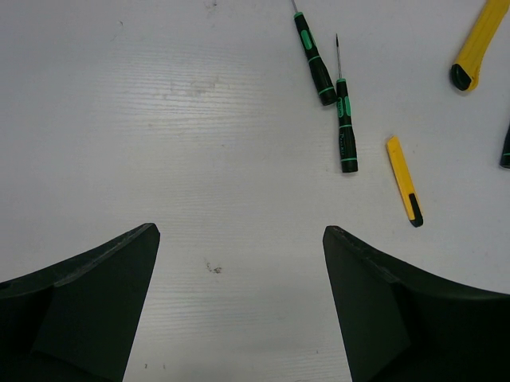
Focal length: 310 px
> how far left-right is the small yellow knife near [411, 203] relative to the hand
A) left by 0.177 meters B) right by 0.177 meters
B
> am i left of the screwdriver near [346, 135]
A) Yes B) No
A
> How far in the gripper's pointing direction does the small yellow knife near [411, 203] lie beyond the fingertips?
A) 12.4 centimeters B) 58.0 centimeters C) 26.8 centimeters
A
